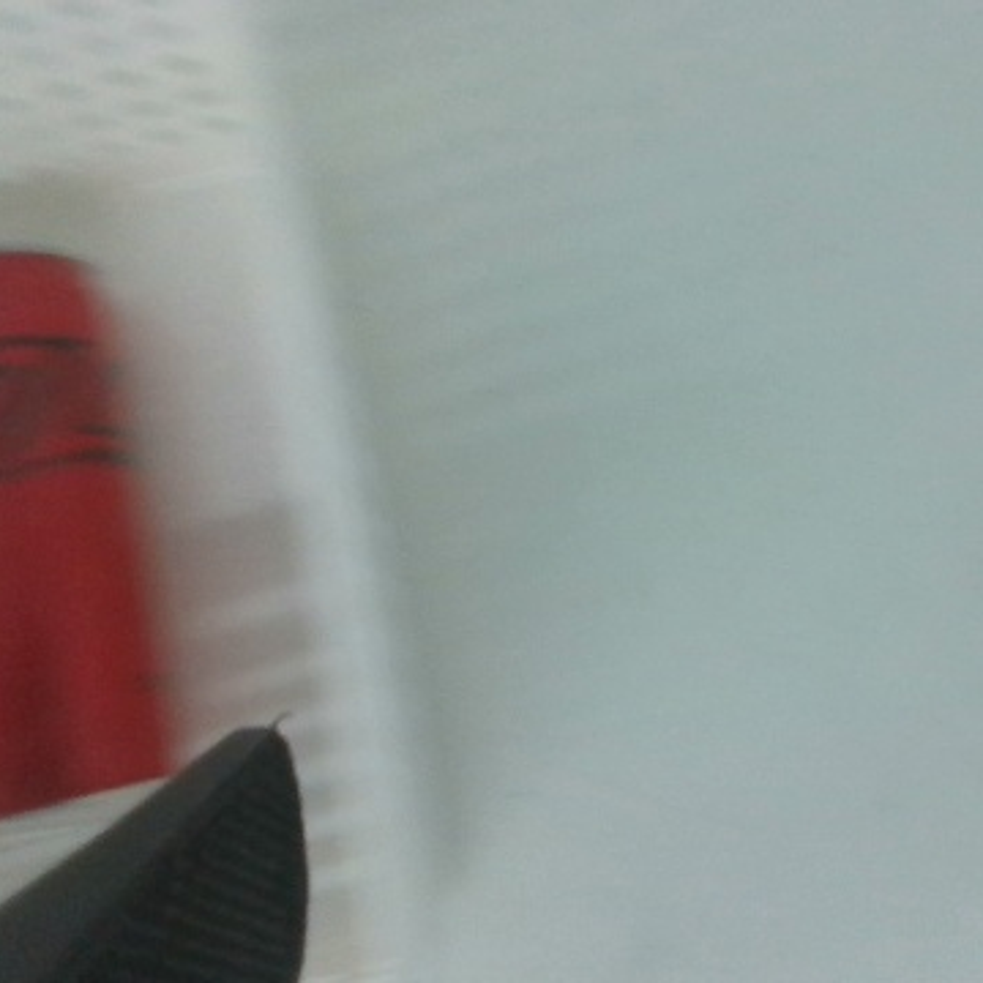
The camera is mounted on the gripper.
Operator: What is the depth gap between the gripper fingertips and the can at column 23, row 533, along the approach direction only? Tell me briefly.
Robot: 188 mm along the approach axis.
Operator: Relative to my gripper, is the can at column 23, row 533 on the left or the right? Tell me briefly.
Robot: From what I can see, left.
